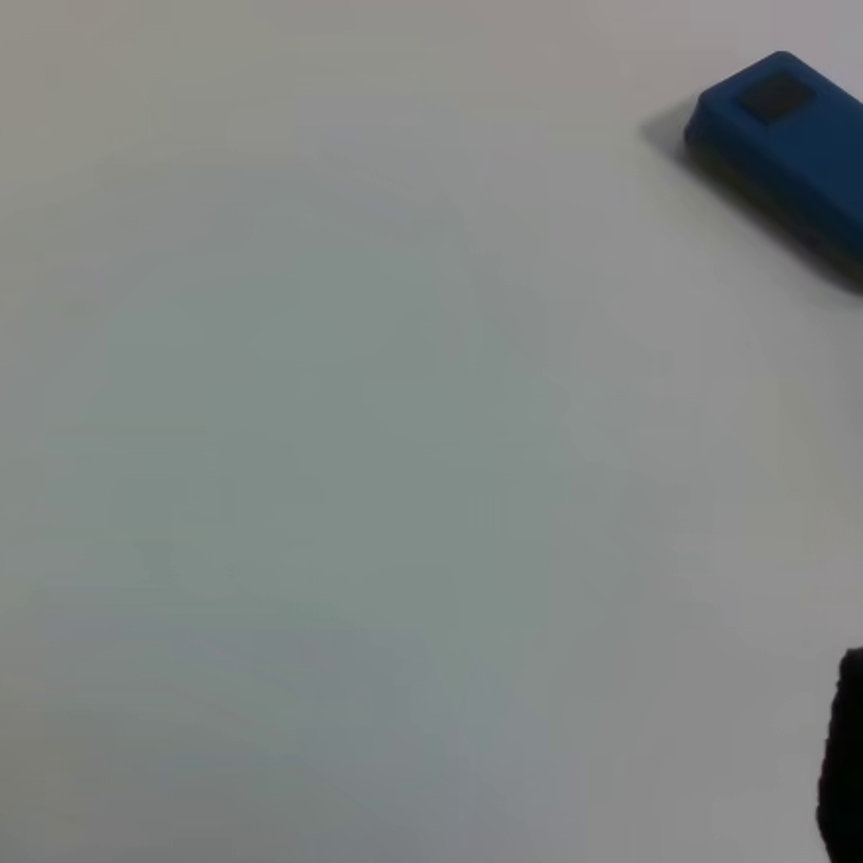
**Question:** Quick one: fingertip distance to the blue block?
**Answer:** Distance is 44.9 cm.

